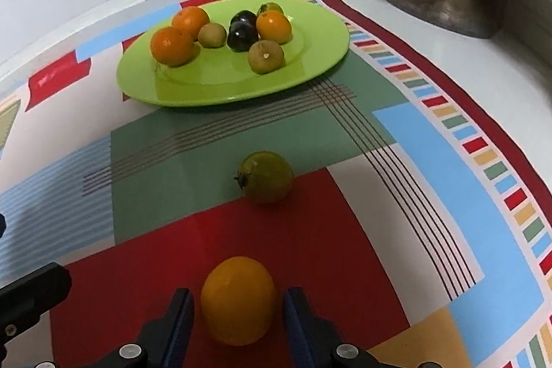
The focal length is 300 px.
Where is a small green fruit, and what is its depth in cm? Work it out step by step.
Pixel: (266, 177)
Endpoints: (242, 163), (289, 192)
Apparent size = sqrt((289 - 242)**2 + (192 - 163)**2) = 55 px
True size ~ 2.8 cm
Distance from the camera = focal length * true size / apparent size = 300 * 2.8 / 55 = 15.3 cm
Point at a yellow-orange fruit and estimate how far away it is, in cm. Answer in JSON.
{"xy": [238, 301], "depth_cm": 10.6}
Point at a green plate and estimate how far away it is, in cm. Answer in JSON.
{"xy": [310, 59], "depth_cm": 20.4}
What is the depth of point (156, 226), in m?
0.17
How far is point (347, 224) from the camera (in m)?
0.15
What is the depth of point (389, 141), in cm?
16.9
